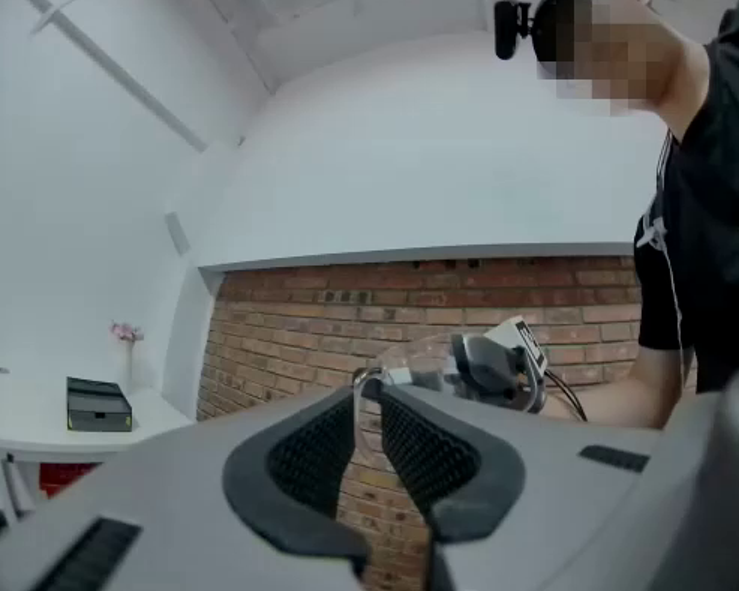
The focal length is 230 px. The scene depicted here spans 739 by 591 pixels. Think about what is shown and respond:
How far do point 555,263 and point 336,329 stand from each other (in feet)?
2.54

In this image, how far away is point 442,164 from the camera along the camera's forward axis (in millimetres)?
671

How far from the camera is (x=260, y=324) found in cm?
94.4

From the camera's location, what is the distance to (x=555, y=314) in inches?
22.19

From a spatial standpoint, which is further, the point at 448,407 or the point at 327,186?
the point at 327,186

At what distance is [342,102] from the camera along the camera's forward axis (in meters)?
1.01

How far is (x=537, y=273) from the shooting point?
61.1 centimetres

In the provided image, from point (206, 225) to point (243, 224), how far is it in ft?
1.04

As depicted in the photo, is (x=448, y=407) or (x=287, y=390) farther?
(x=287, y=390)

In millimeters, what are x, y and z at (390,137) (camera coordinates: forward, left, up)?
(790, -84, 639)

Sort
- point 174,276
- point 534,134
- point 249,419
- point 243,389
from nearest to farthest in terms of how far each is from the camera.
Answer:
point 249,419
point 534,134
point 243,389
point 174,276

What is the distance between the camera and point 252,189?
1011 mm

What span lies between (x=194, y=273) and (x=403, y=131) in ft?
3.97

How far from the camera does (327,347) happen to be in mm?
799

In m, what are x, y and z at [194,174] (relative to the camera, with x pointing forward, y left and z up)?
(0.936, 0.943, 0.633)

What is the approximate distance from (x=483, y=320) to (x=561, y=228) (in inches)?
13.62

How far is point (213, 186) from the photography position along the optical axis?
1053 millimetres

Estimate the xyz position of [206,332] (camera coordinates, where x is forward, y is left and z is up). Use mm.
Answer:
(1062, 876, -207)

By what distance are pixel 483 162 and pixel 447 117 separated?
306mm

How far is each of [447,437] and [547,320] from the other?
705 millimetres

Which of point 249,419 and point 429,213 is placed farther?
point 429,213

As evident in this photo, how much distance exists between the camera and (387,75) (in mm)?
975

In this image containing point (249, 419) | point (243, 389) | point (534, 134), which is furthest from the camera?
point (243, 389)
